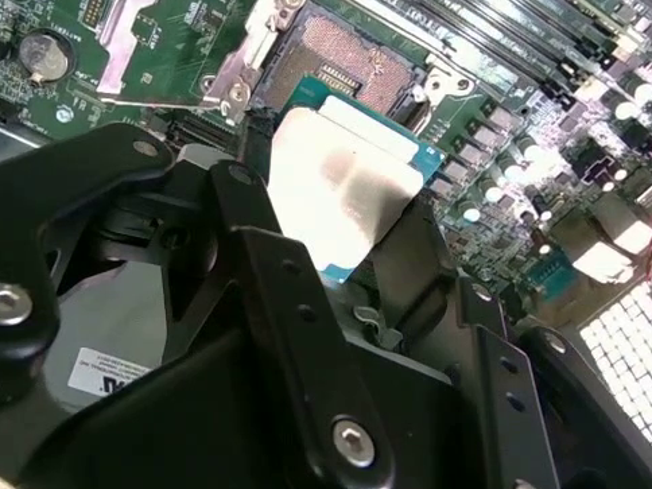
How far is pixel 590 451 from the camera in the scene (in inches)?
3.90

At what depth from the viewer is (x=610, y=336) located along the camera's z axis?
0.848 ft

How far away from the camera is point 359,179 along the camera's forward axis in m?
0.15

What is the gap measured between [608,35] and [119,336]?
223 mm

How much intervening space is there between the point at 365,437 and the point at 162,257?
0.06 metres

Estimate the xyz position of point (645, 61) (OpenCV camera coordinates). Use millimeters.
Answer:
(133, -77, 225)

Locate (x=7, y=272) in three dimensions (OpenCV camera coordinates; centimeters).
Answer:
(-4.0, 0.4, 6.4)

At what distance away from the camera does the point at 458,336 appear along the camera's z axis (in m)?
0.11

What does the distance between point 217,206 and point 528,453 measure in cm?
6.5

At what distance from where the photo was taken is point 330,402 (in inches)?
2.65

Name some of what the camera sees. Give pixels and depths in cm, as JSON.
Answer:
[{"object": "silvery cover", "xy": [255, 30], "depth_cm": 20.8}]

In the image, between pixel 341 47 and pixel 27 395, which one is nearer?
pixel 27 395

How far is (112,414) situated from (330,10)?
18.6 centimetres

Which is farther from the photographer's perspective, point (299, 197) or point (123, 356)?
point (123, 356)

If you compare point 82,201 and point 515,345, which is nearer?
point 82,201

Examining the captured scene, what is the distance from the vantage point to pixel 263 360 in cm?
7.4

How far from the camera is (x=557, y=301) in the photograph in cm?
29.1

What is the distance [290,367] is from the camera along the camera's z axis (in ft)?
0.23
